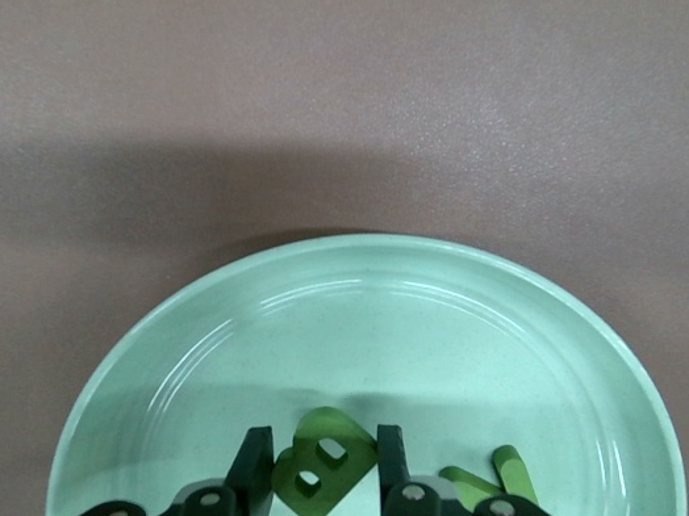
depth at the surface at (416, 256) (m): 0.144
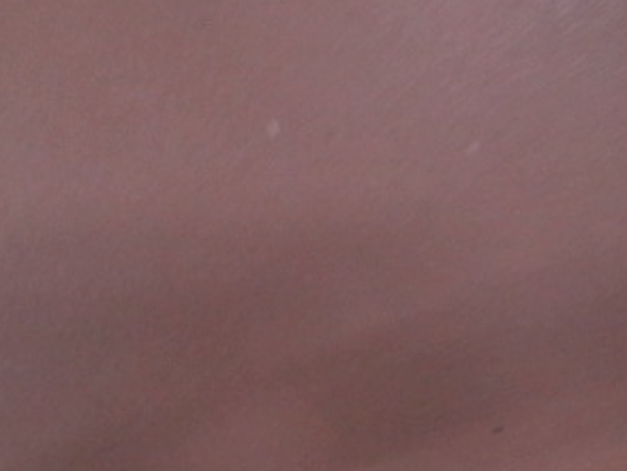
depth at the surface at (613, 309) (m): 0.209
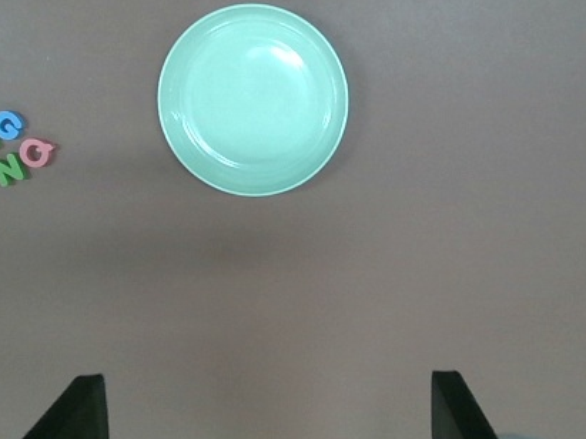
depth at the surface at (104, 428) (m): 0.157
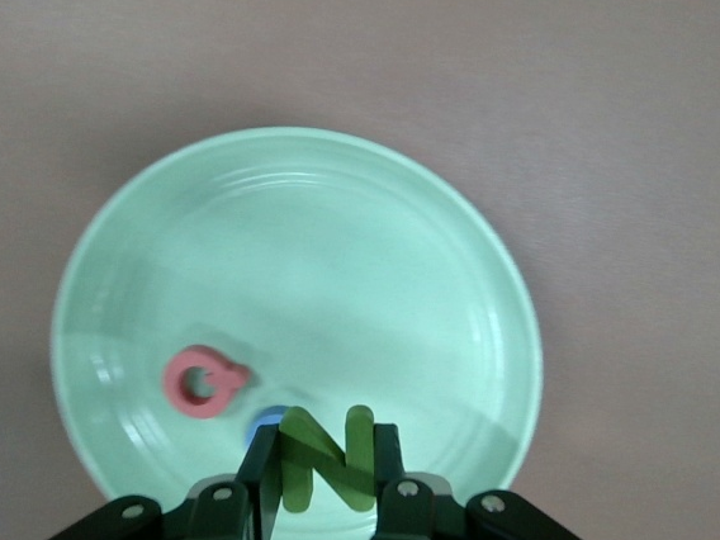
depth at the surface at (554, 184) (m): 0.201
